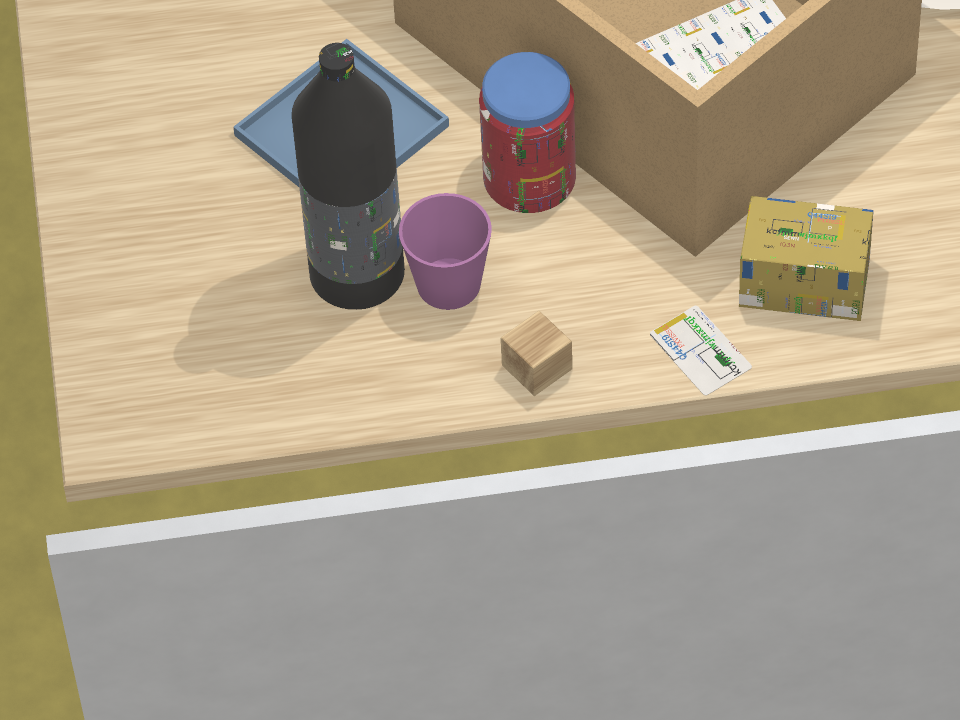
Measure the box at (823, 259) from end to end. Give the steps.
Real size ≈ 11.3 cm
Endpoints: (742, 250), (868, 265)
Size in pixels = √((868 − 742)² + (265 − 250)²) = 127 px
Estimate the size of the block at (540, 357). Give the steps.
Real size ≈ 6.2 cm
Endpoints: (517, 325), (556, 380)
Size in pixels = √((556 − 517)² + (380 − 325)²) = 67 px
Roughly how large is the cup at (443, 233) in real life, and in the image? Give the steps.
Real size ≈ 10.5 cm
Endpoints: (430, 305), (452, 193)
Size in pixels = √((452 − 430)² + (305 − 193)²) = 114 px
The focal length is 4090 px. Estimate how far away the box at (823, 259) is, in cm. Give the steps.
Depth = focal length × real size ÷ size in pixels = 4090 × 11.3 ÷ 127 = 363.9 cm
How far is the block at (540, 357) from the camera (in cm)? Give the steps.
Depth = focal length × real size ÷ size in pixels = 4090 × 6.2 ÷ 67 = 378.5 cm
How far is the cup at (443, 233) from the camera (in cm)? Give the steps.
Depth = focal length × real size ÷ size in pixels = 4090 × 10.5 ÷ 114 = 376.7 cm
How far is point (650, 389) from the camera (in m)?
3.674
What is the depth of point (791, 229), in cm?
367.8
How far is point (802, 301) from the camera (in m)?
3.699
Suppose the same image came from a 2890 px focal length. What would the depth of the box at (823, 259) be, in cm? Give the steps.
Depth = focal length × real size ÷ size in pixels = 2890 × 11.3 ÷ 127 = 257.1 cm
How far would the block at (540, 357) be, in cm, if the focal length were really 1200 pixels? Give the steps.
Depth = focal length × real size ÷ size in pixels = 1200 × 6.2 ÷ 67 = 111.0 cm
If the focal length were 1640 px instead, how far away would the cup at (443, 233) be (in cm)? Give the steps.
Depth = focal length × real size ÷ size in pixels = 1640 × 10.5 ÷ 114 = 151.1 cm
